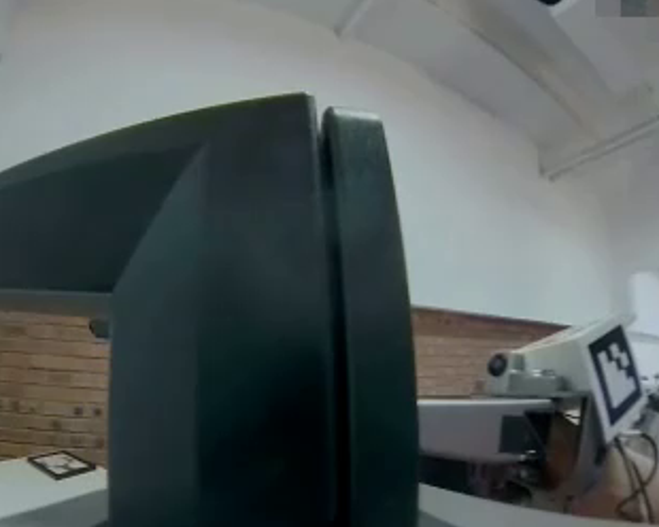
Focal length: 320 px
Q: How far away from the viewer does the surface at (x=487, y=445) sit?
A: 13.1 cm
Q: Where along the depth axis is the telephone @ (x=245, y=368), counting from the camera?
A: 5.8 cm
Q: I want to know how far the surface at (x=377, y=222) is from the telephone @ (x=245, y=368).
A: 4.2 cm
Q: Checking: how far is the surface at (x=519, y=147) from my camera right now?
A: 274.5 cm
Q: Work out how far the surface at (x=260, y=302) is from the surface at (x=220, y=62).
A: 175.8 cm
Q: Depth ordering question: the surface at (x=169, y=428) in front of the surface at (x=220, y=62) relative to the camera?
A: yes
Q: Can you tell if the surface at (x=192, y=211) is more than 16 cm away from the camera?
A: no
